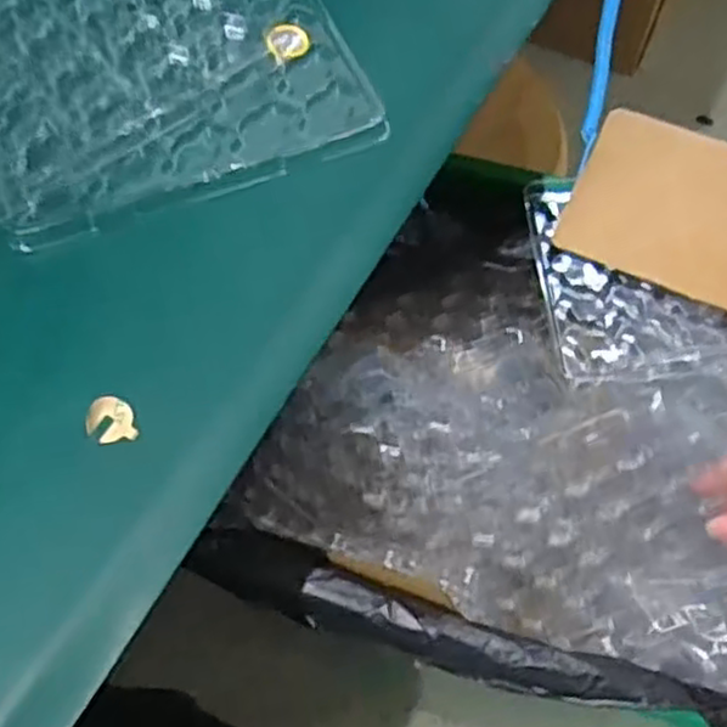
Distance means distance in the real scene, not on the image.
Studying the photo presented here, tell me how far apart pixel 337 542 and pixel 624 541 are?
0.154m

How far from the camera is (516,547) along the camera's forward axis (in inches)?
18.56

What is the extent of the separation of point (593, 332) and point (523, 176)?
12.9 cm

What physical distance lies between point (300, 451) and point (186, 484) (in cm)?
14.9

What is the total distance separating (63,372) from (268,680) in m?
0.667

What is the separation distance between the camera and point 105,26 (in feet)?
1.287

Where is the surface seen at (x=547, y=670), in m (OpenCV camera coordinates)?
(0.089, 0.149, 0.419)

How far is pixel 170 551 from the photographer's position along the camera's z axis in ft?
1.010

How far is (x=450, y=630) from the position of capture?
42.8cm

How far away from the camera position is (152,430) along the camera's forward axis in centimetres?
32.4

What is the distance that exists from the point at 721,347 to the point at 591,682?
20.1cm

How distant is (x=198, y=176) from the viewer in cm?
36.7

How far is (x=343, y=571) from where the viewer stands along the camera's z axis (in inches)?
17.57

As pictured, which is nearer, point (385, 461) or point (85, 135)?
point (85, 135)

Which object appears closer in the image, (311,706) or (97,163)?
(97,163)

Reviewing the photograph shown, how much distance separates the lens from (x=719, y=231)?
0.512m

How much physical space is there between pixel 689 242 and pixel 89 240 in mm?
343

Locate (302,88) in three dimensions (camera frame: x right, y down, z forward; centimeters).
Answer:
(-2.8, -12.4, 39.1)

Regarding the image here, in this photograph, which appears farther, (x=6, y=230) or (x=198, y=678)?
(x=198, y=678)

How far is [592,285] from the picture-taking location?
0.514m

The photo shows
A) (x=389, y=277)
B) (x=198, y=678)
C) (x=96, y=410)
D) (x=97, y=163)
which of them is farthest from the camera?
(x=198, y=678)

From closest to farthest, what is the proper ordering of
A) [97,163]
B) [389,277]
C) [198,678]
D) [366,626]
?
[97,163]
[366,626]
[389,277]
[198,678]

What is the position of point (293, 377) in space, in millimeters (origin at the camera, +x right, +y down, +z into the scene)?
(-27, 5, 338)
